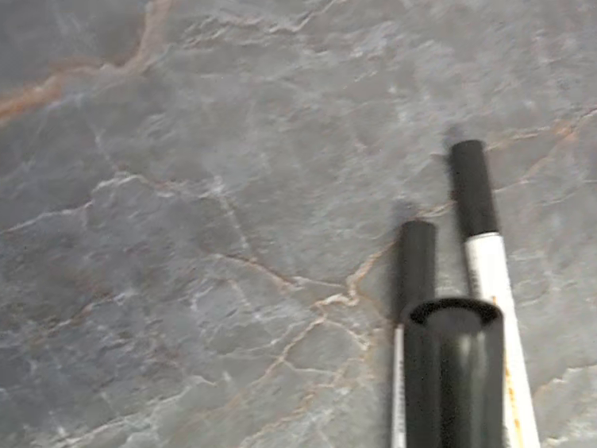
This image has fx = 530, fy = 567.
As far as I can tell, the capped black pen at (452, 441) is 6.0 centimeters from the camera.
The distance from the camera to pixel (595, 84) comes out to 23.2 centimeters.
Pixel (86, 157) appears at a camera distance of 17.7 centimeters.
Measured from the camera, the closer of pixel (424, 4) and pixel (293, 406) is pixel (293, 406).
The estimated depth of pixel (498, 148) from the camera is 21.1 centimeters.
